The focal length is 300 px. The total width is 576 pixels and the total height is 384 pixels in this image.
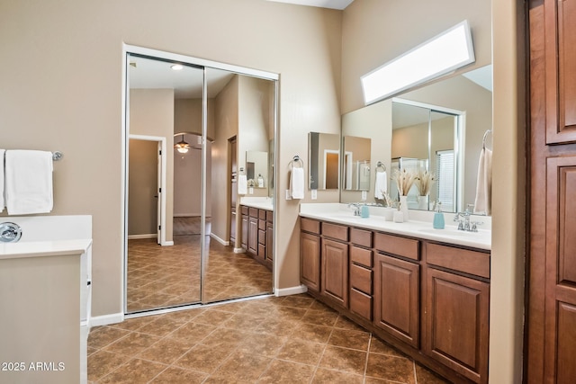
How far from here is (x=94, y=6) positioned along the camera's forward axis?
2557mm

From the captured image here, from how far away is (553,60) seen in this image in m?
1.32

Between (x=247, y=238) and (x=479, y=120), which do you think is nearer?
(x=479, y=120)

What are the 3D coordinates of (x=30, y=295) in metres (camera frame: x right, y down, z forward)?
(-1.08, 0.43, 1.28)

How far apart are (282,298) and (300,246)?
23.3 inches

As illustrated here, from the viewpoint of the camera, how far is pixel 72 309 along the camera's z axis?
1.32 metres

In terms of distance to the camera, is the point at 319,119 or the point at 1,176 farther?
the point at 319,119

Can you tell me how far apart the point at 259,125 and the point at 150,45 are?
130 centimetres

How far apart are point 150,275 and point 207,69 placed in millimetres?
2126

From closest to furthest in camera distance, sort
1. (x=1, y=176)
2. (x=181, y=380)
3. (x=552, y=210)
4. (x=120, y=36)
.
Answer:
(x=552, y=210), (x=181, y=380), (x=1, y=176), (x=120, y=36)

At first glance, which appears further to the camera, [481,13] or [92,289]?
[92,289]

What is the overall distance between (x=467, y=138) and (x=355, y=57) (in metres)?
1.72

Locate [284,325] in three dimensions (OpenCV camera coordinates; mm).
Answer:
(-27, 1157, 2643)

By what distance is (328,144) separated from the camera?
3.67 m

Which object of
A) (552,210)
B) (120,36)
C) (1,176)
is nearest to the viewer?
(552,210)

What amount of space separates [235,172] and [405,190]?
1784 mm

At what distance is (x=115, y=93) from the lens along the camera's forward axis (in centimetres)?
264

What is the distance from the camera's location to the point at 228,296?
3.22 m

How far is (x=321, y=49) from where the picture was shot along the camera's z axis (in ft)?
11.8

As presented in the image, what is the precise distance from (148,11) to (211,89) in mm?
842

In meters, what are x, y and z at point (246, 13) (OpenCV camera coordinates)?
(-0.44, -1.87, 3.18)

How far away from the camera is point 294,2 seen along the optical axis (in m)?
3.38

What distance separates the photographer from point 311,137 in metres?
3.56
